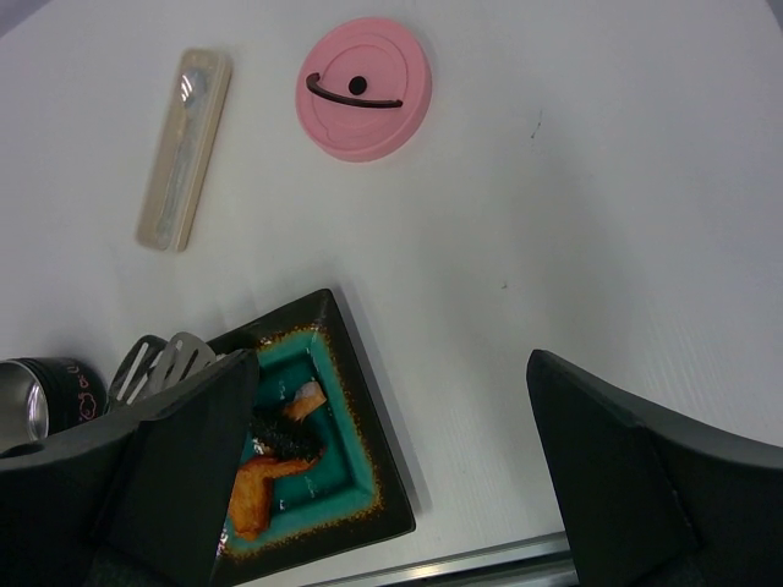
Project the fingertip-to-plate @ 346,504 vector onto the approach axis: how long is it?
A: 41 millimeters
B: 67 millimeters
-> A: 41 millimeters
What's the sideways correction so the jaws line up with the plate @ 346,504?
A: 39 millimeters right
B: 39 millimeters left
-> B: 39 millimeters left
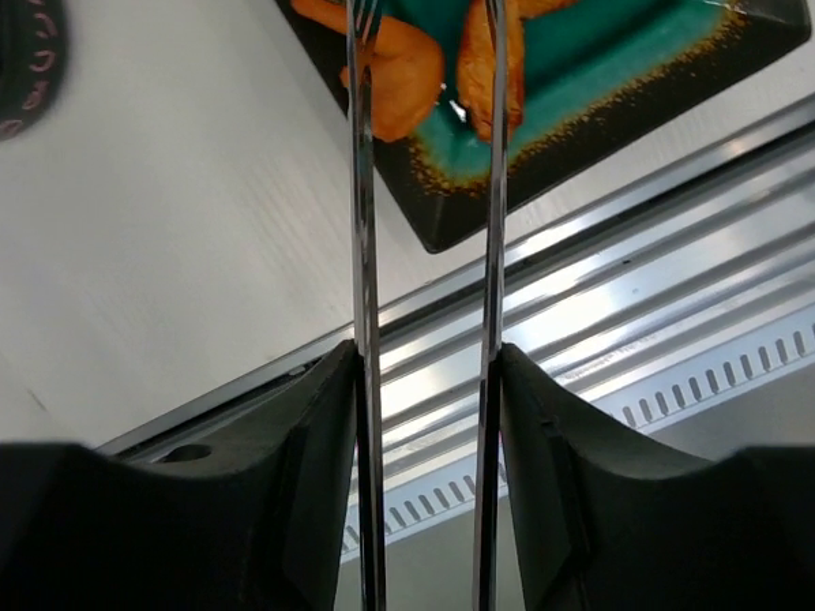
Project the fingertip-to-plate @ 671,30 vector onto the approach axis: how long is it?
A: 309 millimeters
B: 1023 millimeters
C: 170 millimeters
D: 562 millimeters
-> C: 170 millimeters
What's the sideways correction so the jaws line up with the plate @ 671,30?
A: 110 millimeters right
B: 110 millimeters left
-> A: 110 millimeters right
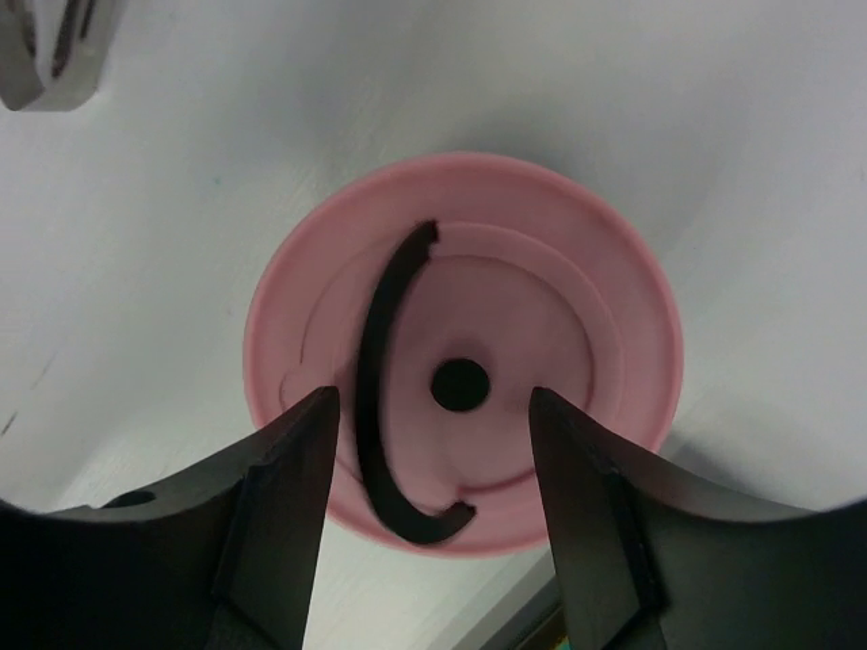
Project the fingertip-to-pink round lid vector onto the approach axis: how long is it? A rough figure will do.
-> 16 millimeters.
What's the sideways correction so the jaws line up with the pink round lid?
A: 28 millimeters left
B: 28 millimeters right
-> B: 28 millimeters right
